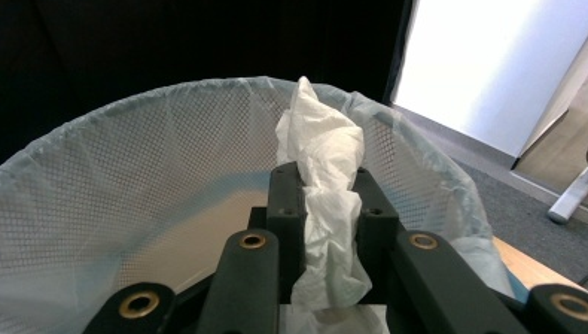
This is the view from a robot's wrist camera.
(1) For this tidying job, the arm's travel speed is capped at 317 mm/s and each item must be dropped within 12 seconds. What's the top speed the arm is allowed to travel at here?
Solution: 317 mm/s
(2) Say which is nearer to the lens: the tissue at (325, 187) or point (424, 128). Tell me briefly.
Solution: Should be the tissue at (325, 187).
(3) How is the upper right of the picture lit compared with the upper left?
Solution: Much brighter
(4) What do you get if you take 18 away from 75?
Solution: Taking 18 away from 75 leaves 57.
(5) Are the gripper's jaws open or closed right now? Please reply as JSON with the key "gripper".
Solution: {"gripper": "closed"}
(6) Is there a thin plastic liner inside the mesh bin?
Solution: Yes, a thin, see-through plastic liner covers the inside of the bin.
